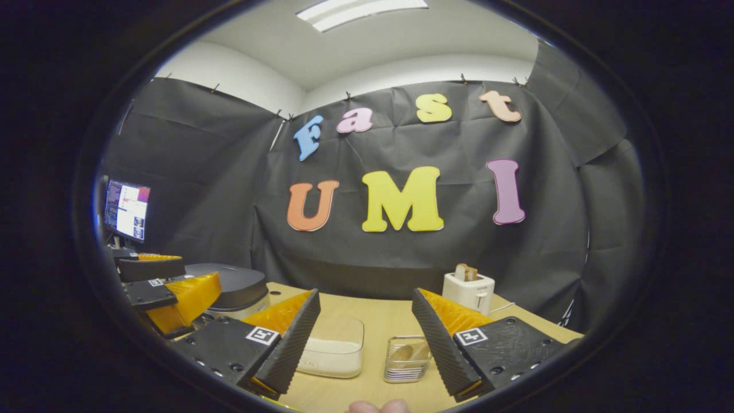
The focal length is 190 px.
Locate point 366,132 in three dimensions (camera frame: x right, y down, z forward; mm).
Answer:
(10, -576, 937)

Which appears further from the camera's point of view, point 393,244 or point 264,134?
point 264,134

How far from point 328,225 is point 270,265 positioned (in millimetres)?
509

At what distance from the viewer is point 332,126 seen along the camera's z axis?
3.488 ft

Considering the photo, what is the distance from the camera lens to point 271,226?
1048mm

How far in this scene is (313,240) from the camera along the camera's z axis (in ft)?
3.028

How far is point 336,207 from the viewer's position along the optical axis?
0.911 m

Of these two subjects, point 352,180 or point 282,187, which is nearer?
point 352,180

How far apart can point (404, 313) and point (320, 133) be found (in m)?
1.235

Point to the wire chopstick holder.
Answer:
(408, 359)

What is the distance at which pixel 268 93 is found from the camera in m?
1.313

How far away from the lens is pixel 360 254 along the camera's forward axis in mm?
813

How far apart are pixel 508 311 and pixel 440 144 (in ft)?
2.793

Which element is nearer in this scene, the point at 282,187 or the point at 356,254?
the point at 356,254

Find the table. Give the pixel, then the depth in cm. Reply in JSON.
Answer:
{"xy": [373, 312], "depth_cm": 64.0}

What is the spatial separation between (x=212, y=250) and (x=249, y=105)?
4.283 ft

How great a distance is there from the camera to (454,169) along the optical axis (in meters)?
0.712

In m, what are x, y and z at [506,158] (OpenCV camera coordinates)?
(0.617, -0.326, 0.608)

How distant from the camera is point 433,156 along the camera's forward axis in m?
0.764
